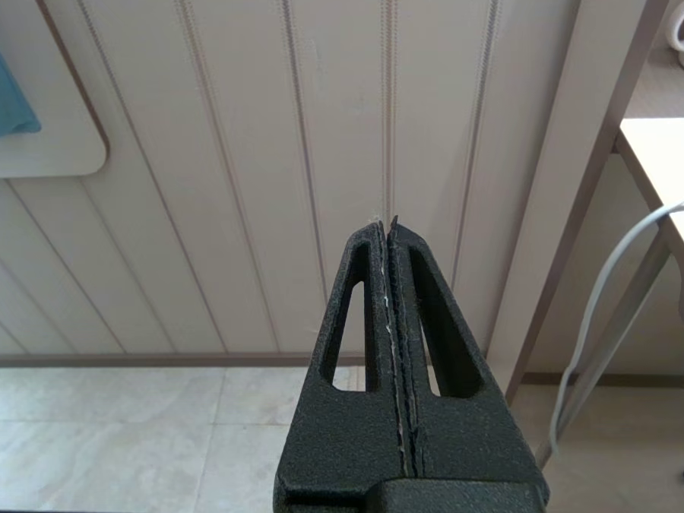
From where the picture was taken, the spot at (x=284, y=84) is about 59.4 centimetres away.
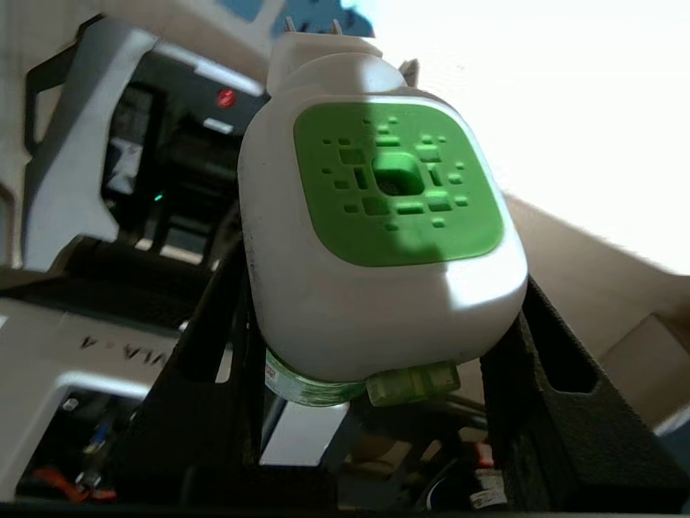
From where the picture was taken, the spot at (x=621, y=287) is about 137.7 centimetres away.
